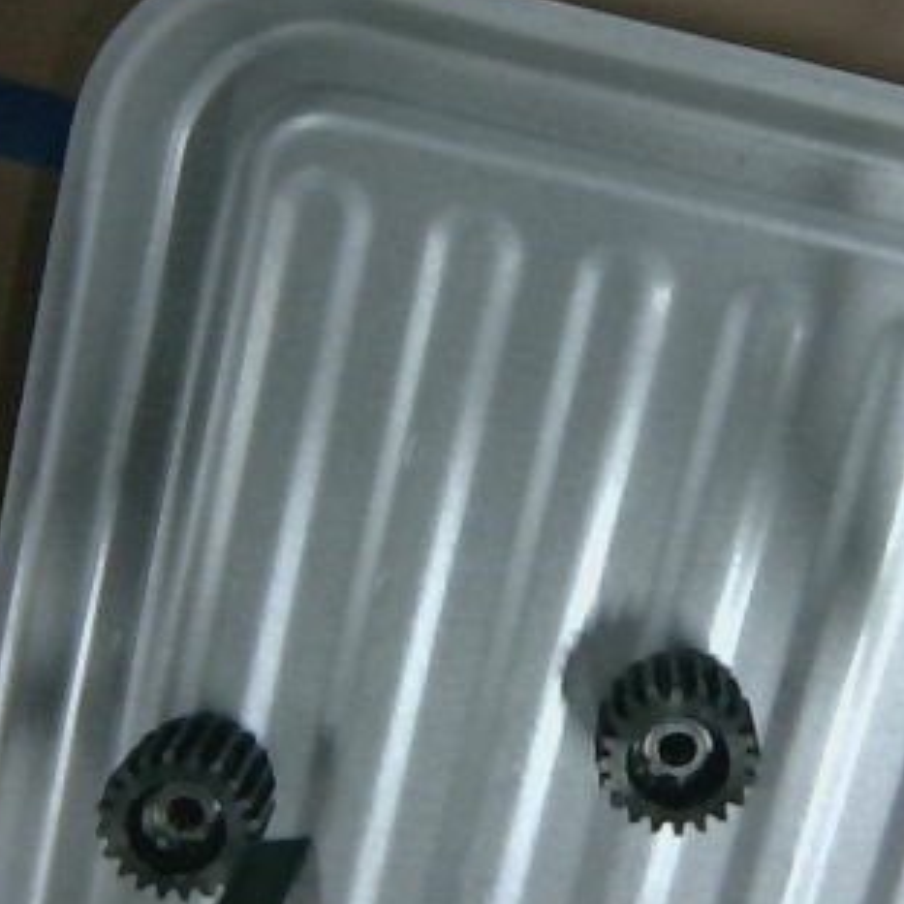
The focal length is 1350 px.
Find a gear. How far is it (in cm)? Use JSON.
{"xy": [678, 742], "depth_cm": 18.0}
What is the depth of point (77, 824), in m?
0.19
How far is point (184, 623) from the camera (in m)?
0.18
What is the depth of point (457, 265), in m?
0.18
